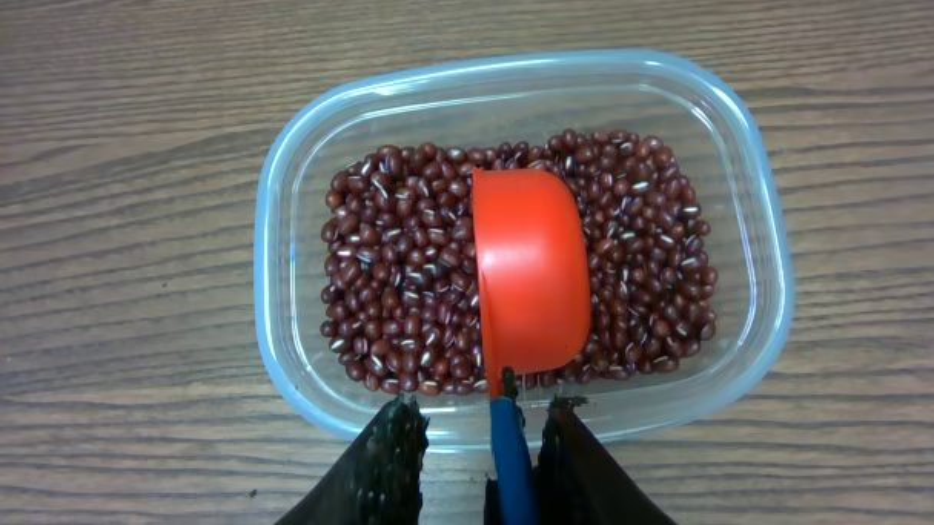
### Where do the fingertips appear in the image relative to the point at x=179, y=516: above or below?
above

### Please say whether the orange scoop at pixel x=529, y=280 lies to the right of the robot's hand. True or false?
true

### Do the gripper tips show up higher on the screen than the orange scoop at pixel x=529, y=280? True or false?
false

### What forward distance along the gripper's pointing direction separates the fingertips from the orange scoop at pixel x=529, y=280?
4.0 cm

